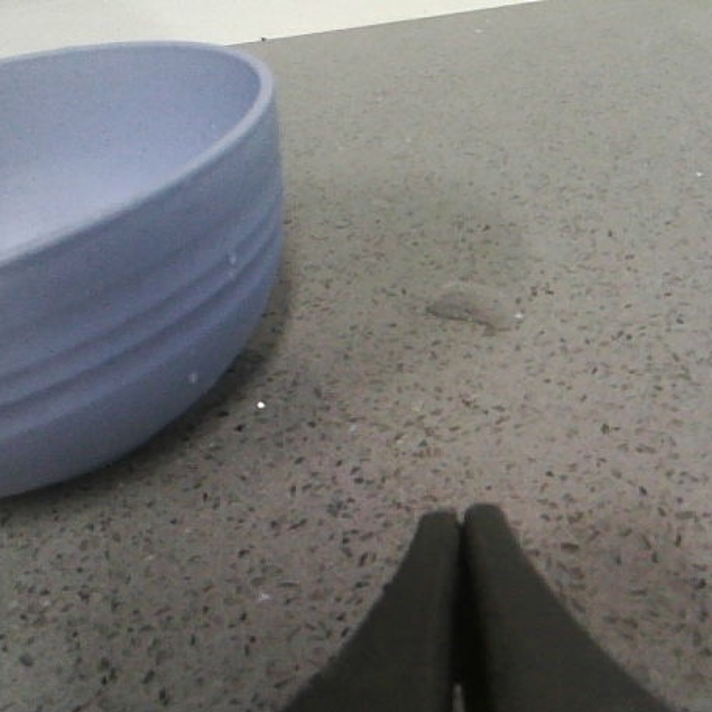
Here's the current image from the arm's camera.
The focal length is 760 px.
The periwinkle bowl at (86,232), relative to the gripper: left side or right side? Return JSON. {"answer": "left"}
Along the gripper's pointing direction, would the periwinkle bowl lie beyond a 3 in advance? Return JSON. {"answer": false}
